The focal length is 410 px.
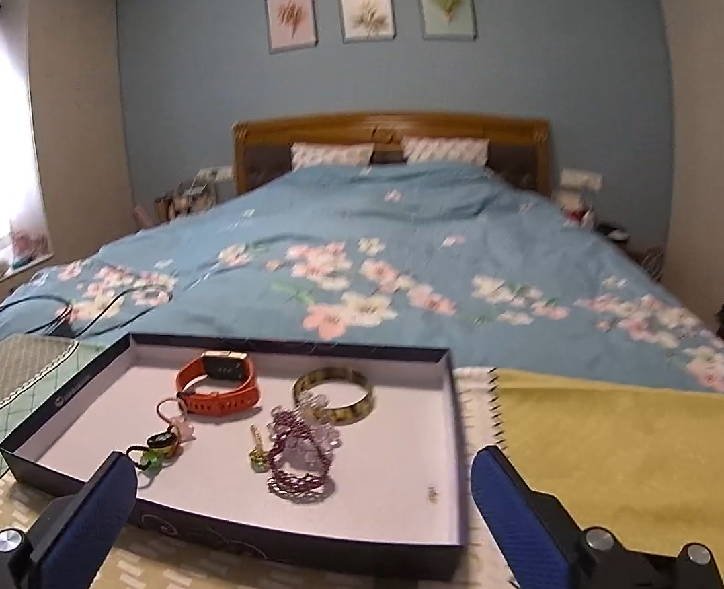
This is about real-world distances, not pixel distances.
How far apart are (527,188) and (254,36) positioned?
1830 mm

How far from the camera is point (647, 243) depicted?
211.4cm

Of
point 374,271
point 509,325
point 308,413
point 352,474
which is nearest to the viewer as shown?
point 352,474

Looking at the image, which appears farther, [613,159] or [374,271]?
[613,159]

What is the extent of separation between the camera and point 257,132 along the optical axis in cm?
230.6

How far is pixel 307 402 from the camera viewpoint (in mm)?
287

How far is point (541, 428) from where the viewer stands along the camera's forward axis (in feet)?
0.90

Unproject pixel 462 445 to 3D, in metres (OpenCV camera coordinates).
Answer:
(0.061, 0.086, 0.226)

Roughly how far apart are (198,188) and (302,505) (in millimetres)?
2670

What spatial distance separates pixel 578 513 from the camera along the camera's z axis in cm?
19.7

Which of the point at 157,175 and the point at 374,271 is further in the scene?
the point at 157,175

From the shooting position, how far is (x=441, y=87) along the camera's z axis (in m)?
2.09

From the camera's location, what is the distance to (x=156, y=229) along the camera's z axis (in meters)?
1.35

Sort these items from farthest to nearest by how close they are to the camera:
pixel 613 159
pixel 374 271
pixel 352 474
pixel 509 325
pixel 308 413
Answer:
pixel 613 159 > pixel 374 271 > pixel 509 325 > pixel 308 413 > pixel 352 474

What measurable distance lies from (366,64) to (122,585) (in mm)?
2464

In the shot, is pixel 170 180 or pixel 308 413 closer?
pixel 308 413

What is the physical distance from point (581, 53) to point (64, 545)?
2.65m

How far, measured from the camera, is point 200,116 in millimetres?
2399

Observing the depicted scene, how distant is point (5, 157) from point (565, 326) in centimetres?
297.0

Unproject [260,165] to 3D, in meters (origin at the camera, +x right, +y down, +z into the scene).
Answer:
(-0.580, -0.779, 2.327)

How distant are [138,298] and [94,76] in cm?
240.5

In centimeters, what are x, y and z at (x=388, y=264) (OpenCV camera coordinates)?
(5.8, -6.4, 88.7)

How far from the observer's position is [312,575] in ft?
0.55
